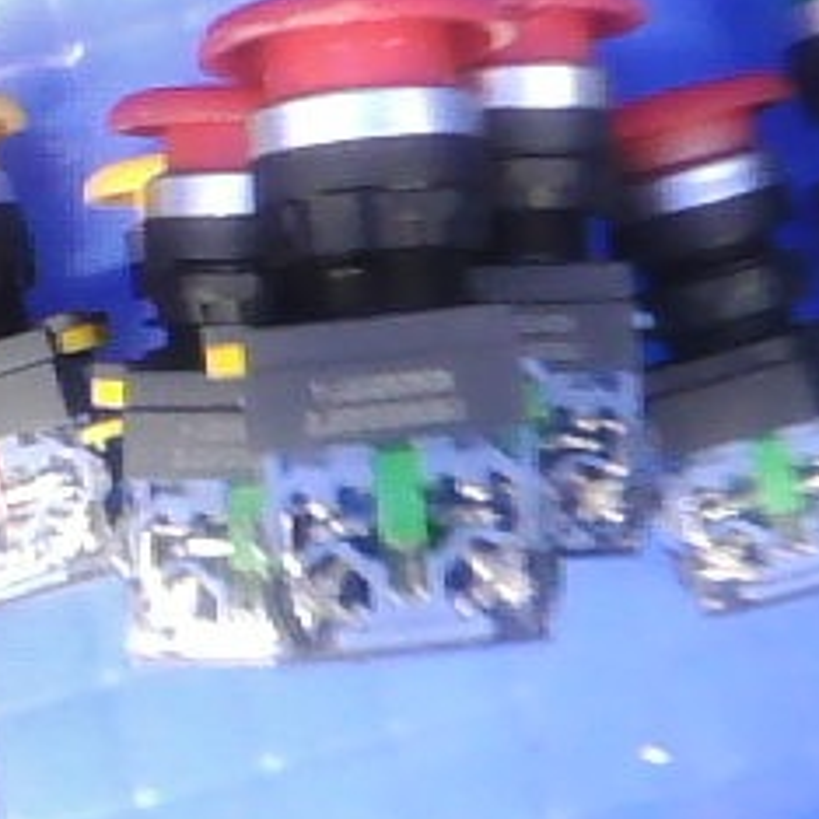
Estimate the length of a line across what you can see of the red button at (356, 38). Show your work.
True span ≈ 3.4 cm
Endpoints: (203, 53), (499, 25)
Span in the image = √((499 - 203)² + (53 - 25)²) = 297 px
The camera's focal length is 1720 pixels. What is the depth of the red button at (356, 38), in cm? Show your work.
Depth = focal length × true span / span in the image = 1720 × 3.4 / 297 = 19.7 cm
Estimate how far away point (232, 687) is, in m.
0.278
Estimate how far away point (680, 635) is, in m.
0.272
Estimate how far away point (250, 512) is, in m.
0.223
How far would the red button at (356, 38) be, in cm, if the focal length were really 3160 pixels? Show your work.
Depth = focal length × true span / span in the image = 3160 × 3.4 / 297 = 36.2 cm
